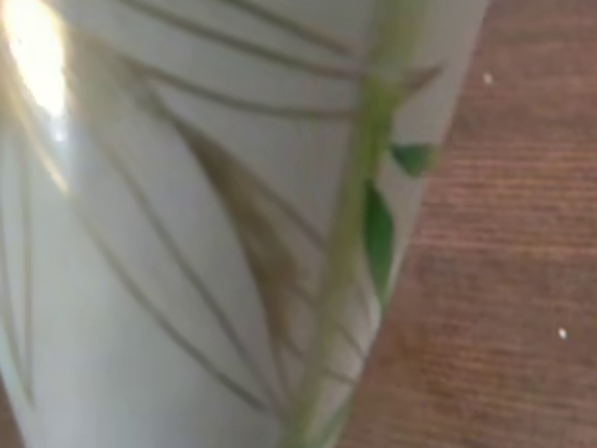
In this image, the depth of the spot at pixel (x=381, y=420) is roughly 7.3 inches.
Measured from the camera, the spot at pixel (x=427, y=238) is 7.5 inches away.
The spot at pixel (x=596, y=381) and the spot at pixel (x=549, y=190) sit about 2.0 inches from each other.
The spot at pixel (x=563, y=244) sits 7.3 inches from the camera.
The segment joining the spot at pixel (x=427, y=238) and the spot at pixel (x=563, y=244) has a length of 1.3 inches.
